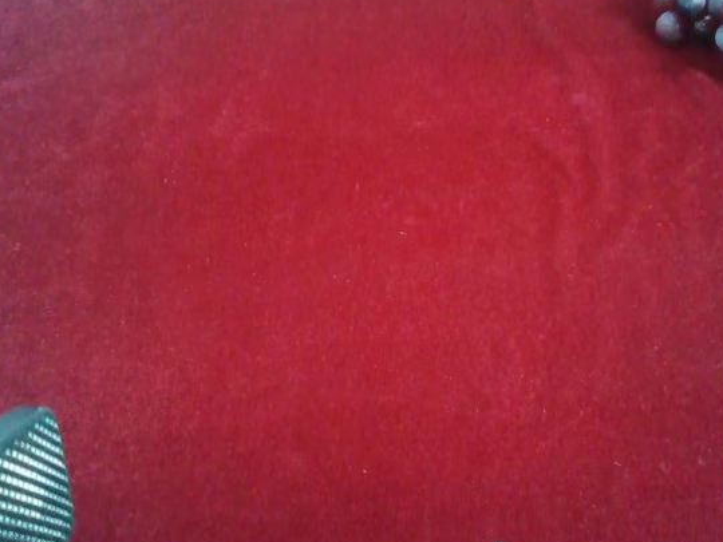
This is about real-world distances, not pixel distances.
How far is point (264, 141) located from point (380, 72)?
89 millimetres

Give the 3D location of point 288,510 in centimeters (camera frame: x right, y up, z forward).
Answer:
(-3.2, -10.6, 36.3)

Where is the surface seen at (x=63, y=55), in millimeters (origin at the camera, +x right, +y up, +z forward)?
(-192, 139, 534)

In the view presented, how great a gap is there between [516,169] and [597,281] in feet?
0.278

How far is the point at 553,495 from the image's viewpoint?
0.361 metres

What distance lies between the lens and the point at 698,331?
402 millimetres

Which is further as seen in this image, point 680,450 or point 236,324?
point 236,324

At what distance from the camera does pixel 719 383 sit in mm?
386

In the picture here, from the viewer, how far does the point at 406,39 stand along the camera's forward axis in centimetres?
52.9

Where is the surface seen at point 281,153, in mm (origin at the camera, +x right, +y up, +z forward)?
(-47, 69, 480)

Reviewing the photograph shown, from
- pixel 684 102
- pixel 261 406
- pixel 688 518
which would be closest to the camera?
pixel 688 518

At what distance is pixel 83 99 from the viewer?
512 millimetres

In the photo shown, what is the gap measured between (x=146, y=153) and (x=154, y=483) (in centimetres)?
20.2

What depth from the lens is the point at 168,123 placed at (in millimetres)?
497

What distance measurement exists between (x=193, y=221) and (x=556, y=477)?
234 millimetres

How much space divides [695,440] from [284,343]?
19.8cm

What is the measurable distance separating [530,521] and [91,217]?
28.3cm

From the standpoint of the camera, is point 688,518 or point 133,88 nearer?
point 688,518

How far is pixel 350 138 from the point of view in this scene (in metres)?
0.484

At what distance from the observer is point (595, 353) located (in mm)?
398

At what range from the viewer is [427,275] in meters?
0.428

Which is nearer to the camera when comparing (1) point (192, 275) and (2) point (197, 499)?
(2) point (197, 499)

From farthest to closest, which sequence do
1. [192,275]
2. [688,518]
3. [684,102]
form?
[684,102], [192,275], [688,518]
